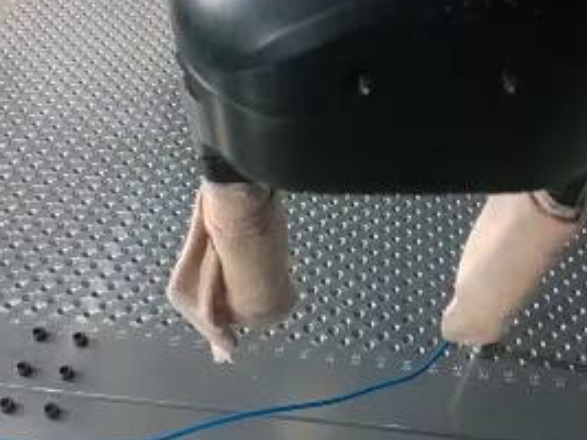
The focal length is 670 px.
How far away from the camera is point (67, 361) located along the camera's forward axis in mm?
494

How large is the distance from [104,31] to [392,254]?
461mm

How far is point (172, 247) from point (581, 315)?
1.160ft

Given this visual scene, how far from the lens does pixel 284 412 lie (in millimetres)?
473

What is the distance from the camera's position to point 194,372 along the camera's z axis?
49.3 centimetres

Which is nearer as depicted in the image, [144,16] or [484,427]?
[484,427]

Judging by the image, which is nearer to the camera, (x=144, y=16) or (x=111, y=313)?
(x=111, y=313)

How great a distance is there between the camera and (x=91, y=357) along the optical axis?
499mm

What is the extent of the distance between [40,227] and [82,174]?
0.074m

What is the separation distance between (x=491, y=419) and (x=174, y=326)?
0.818 ft

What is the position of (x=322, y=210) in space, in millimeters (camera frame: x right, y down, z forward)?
(27, -9, 625)

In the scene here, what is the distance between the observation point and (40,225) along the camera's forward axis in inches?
23.31

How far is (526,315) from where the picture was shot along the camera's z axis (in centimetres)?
54.8

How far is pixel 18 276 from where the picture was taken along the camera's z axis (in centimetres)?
55.1

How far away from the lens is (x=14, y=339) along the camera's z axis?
50.7 centimetres

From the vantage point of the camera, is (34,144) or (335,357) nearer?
(335,357)

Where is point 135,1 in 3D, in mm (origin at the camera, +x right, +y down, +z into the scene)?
(-198, -275, 879)

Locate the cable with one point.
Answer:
(198, 427)
